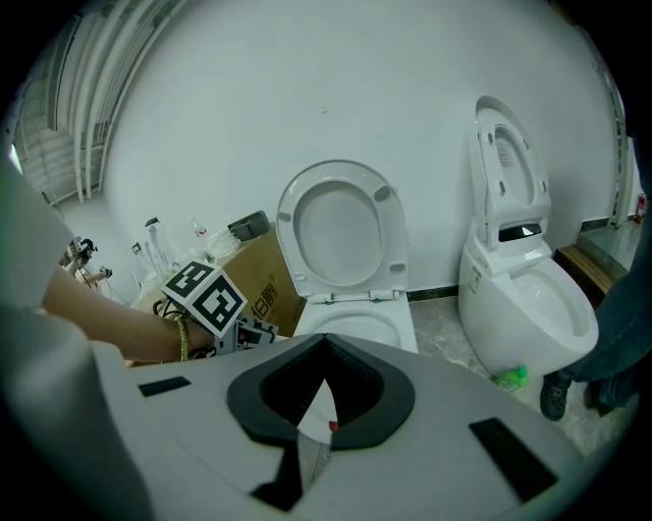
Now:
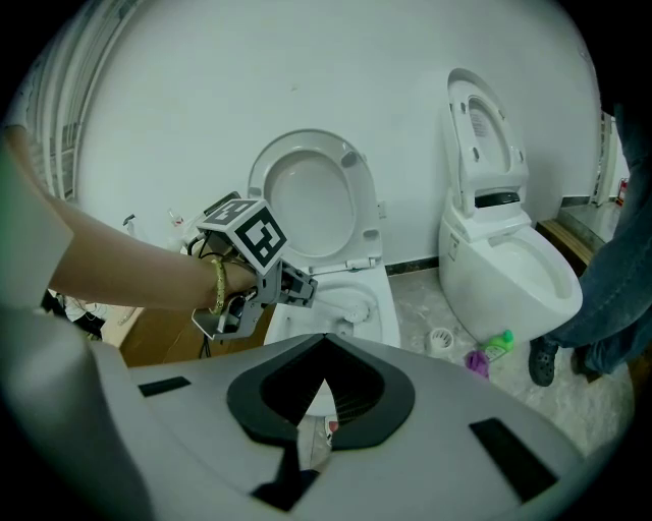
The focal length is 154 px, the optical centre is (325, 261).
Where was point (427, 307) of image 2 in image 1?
[444, 338]
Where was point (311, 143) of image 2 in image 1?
[343, 174]
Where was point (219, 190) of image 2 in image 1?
[245, 207]
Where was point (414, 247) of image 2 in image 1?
[434, 274]
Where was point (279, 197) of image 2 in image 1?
[309, 224]
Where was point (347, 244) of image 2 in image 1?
[373, 276]
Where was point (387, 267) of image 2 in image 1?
[407, 295]
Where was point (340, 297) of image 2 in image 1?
[364, 328]
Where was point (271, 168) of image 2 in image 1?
[303, 195]
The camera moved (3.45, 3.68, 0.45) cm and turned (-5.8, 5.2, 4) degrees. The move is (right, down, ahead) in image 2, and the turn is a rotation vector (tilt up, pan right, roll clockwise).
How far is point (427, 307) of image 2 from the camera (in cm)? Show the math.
Same point in image 1: (444, 338)
Lens distortion: too large to triangulate
Depth by eye ~ 69.1 cm
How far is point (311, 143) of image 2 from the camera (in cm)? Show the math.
Same point in image 1: (343, 174)
Lens distortion: too large to triangulate
Depth by eye ~ 31.2 cm
